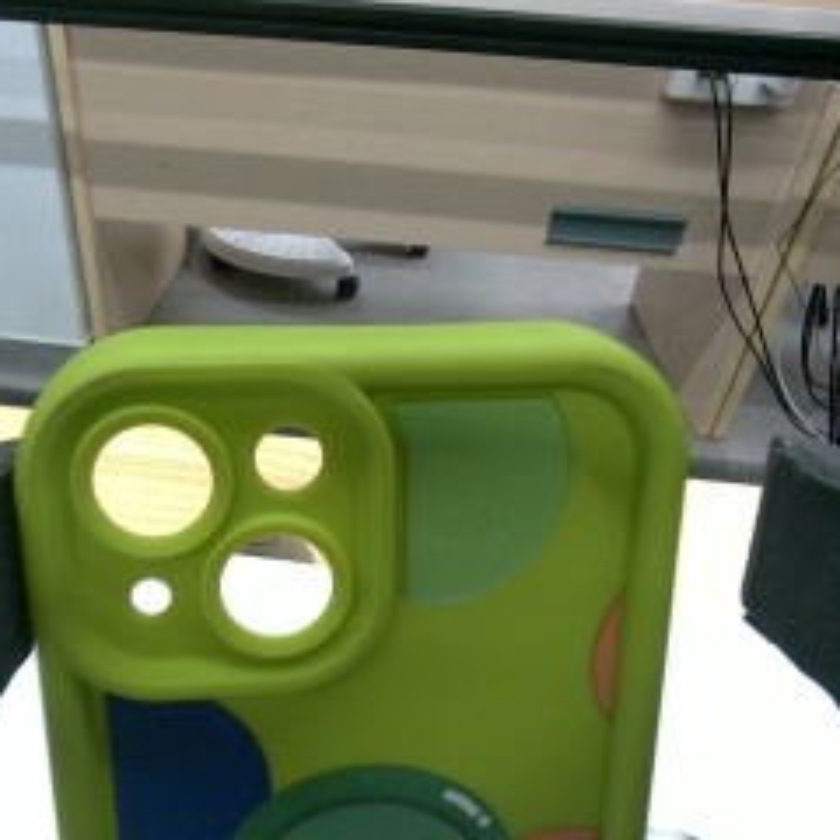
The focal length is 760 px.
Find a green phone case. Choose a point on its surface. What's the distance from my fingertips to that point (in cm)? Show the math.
Where the fingertips would meet: at (390, 477), depth ~ 11.2 cm
Green phone case: at (362, 614), depth ~ 9.0 cm
Forward = object depth - fingertip depth = 9.0 - 11.2 = -2.2 cm
Right of the fingertips ~ -0.5 cm
Down from the fingertips ~ 1.5 cm
Distance = sqrt(forward**2 + right**2 + down**2) = sqrt((-2.2)**2 + (-0.5)**2 + 1.5**2) = 2.7 cm
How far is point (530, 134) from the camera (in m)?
1.162
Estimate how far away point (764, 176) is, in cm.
114.9
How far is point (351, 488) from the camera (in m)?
0.088
